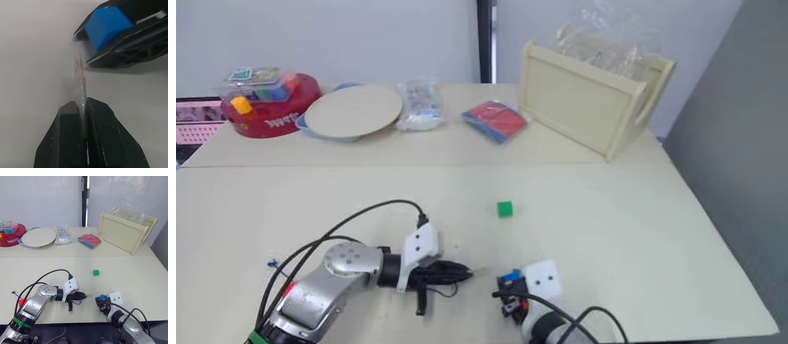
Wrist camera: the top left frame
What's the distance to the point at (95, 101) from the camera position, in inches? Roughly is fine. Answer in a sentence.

The distance between the lens and the point at (95, 101) is 3 in.

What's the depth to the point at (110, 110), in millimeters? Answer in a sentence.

From where the picture was taken, the point at (110, 110) is about 79 mm away.

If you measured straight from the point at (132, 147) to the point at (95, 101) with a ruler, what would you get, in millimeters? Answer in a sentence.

Going straight from the point at (132, 147) to the point at (95, 101) covers 29 mm.

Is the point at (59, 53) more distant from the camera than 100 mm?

Yes

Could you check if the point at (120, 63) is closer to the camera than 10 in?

Yes

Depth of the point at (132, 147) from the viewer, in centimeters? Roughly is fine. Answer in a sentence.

From the viewpoint of this photo, the point at (132, 147) is 7 cm away.

